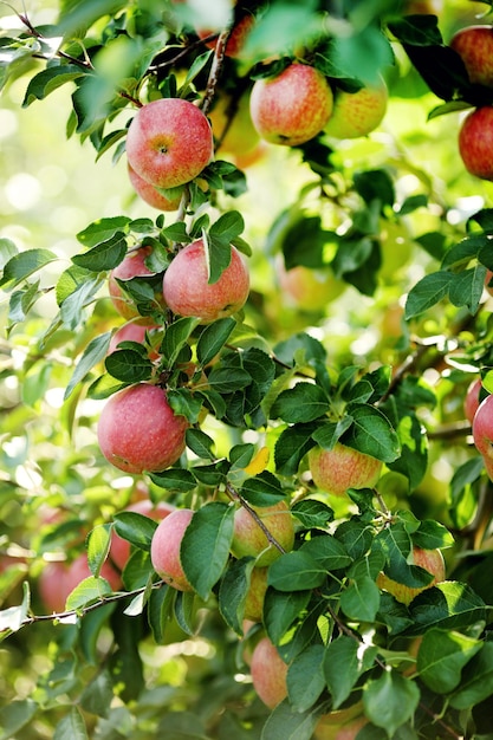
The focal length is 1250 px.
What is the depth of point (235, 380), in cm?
108.6
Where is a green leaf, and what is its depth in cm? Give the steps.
Location: (207, 545)
Edges: (199, 595), (216, 501)
Apparent size = sqrt((216 - 199)^2 + (595 - 501)^2) = 96 px
Physical size ≈ 7.5 cm
Distance = focal length * physical size / apparent size = 1250 * 7.5 / 96 = 97.7 cm
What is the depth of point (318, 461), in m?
1.126
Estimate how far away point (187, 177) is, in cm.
110.7
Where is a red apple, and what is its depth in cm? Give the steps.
Location: (141, 429)
Edges: (117, 391), (164, 468)
Apparent size = sqrt((164 - 117)^2 + (468 - 391)^2) = 90 px
Physical size ≈ 7.8 cm
Distance = focal length * physical size / apparent size = 1250 * 7.8 / 90 = 108.3 cm
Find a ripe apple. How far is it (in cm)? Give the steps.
Location: (169, 142)
Edges: (154, 186), (185, 101)
Apparent size = sqrt((185 - 154)^2 + (186 - 101)^2) = 90 px
Physical size ≈ 7.8 cm
Distance = focal length * physical size / apparent size = 1250 * 7.8 / 90 = 108.3 cm
